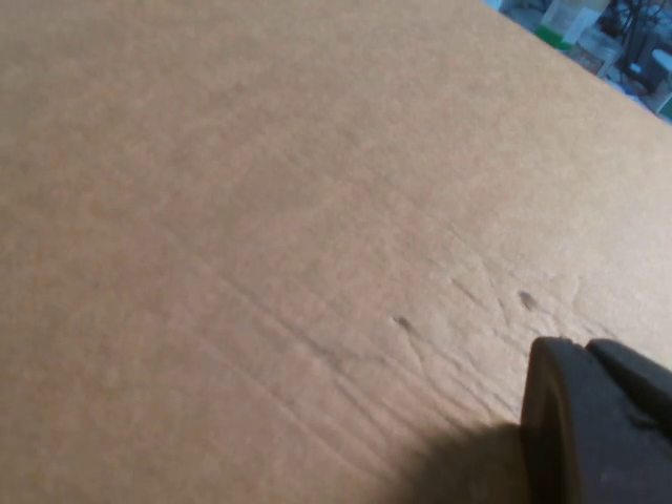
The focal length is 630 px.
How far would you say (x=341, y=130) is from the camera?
0.168 meters

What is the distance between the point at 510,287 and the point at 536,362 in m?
0.041

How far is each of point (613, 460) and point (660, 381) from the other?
28 mm

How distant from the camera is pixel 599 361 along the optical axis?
10.7cm

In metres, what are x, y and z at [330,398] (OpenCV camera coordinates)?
(0.000, 0.024, 0.111)

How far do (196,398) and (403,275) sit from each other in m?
0.056

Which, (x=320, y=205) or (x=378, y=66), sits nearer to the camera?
(x=320, y=205)

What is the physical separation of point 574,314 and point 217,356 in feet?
0.293

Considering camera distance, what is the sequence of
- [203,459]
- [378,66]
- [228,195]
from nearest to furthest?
[203,459] → [228,195] → [378,66]

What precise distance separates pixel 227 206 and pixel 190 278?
0.022m

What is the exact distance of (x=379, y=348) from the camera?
12.3 centimetres

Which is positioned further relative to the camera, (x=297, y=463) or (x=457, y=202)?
(x=457, y=202)

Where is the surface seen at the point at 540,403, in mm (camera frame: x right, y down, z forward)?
(35, 23, 105)

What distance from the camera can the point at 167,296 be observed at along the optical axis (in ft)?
0.370

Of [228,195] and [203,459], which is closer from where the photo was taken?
[203,459]

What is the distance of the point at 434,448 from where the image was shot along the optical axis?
4.43 inches

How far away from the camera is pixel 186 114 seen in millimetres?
148

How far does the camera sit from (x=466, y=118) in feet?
0.650

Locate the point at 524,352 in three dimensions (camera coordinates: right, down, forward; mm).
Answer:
(42, 20, 137)

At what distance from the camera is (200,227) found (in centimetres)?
12.6

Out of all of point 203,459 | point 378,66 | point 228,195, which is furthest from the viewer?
point 378,66

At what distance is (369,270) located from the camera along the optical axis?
0.446ft

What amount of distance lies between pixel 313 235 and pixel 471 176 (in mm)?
61
